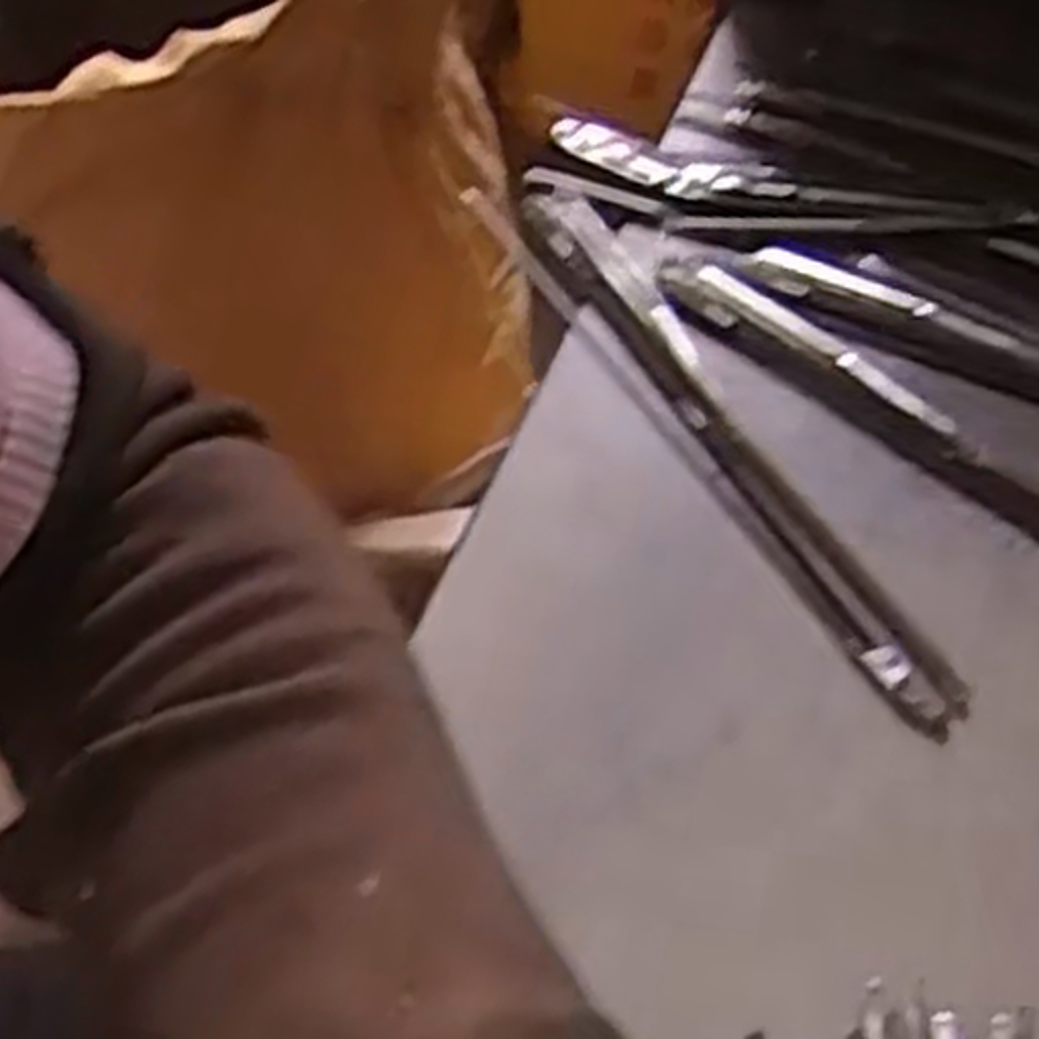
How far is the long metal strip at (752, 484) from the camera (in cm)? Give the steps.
Edges: (528, 193), (948, 729)
Actual span: about 16.8 cm
Span in pixels = sqrt((948 - 528)^2 + (729 - 193)^2) = 681 px
Focal length: about 1610 px
Depth = focal length * actual span / span in pixels = 1610 * 16.8 / 681 = 39.7 cm
